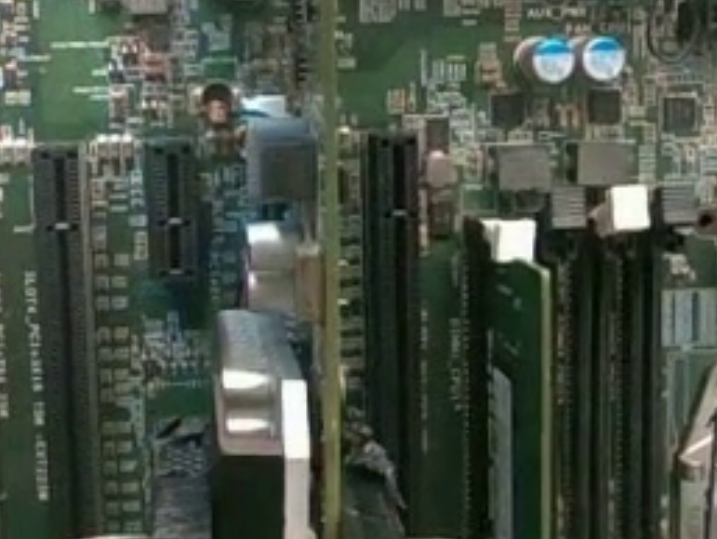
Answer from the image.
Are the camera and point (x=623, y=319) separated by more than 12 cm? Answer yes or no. yes
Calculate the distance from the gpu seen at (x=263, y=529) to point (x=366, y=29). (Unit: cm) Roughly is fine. 11 cm
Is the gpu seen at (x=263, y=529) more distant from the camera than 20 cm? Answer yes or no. no
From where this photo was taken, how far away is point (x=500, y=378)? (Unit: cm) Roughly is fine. 21 cm
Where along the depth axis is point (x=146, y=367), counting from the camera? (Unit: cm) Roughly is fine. 21 cm
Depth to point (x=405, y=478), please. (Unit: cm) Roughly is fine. 22 cm
